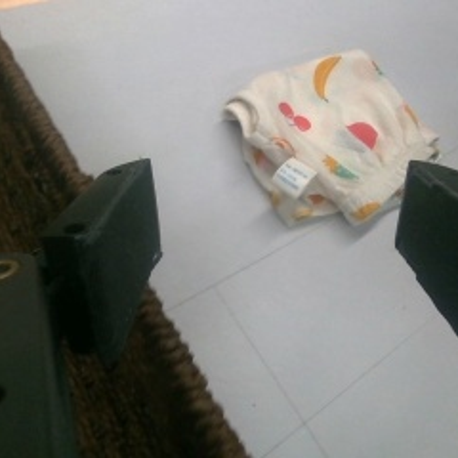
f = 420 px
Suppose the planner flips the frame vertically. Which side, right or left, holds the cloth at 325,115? right
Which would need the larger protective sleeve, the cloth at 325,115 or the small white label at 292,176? the cloth
